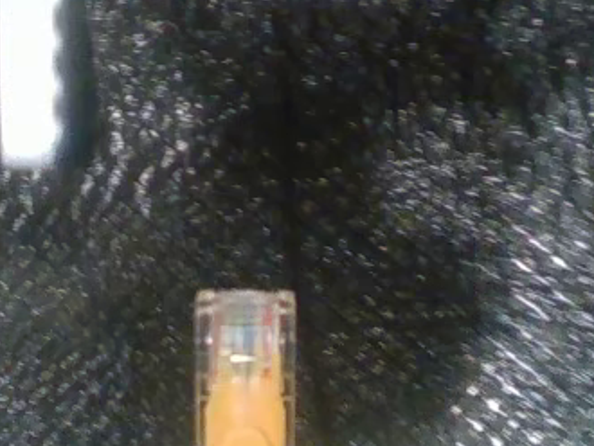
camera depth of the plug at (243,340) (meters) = 0.13
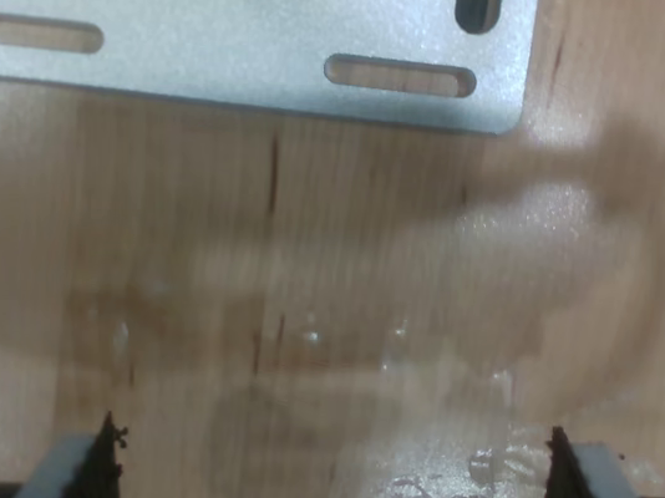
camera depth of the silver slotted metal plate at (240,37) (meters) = 0.14
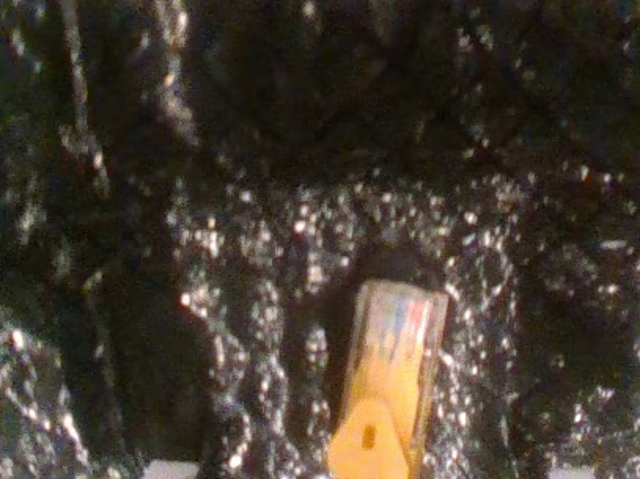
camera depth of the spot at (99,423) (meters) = 0.14
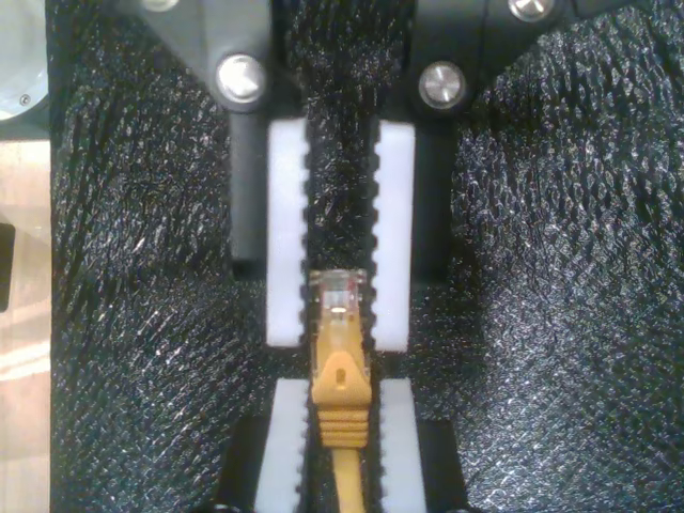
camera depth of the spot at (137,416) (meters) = 0.42
